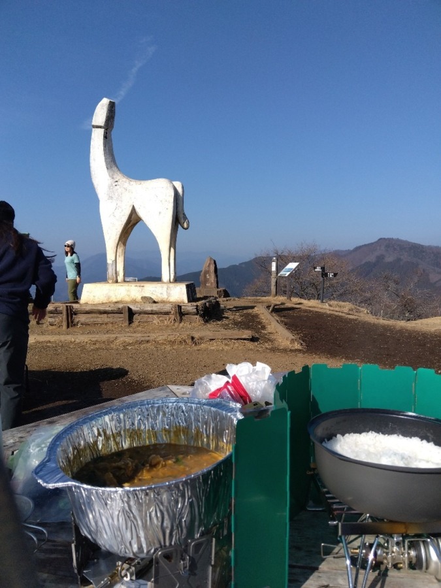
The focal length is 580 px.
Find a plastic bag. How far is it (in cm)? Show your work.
Location: (238, 384)
Edges: (193, 387), (277, 381)
Apparent size = sqrt((277 - 193)^2 + (387 - 381)^2) = 84 px
True size ≈ 19.0 cm
Depth = focal length * true size / apparent size = 580 * 19.0 / 84 = 131.2 cm
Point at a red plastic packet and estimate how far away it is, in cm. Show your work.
Location: (232, 392)
Edges: (210, 392), (249, 394)
Apparent size = sqrt((249 - 210)^2 + (394 - 392)^2) = 39 px
True size ≈ 8.5 cm
Depth = focal length * true size / apparent size = 580 * 8.5 / 39 = 126.4 cm
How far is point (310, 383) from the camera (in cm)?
121.9
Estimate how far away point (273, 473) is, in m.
0.93
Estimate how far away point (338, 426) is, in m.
1.08
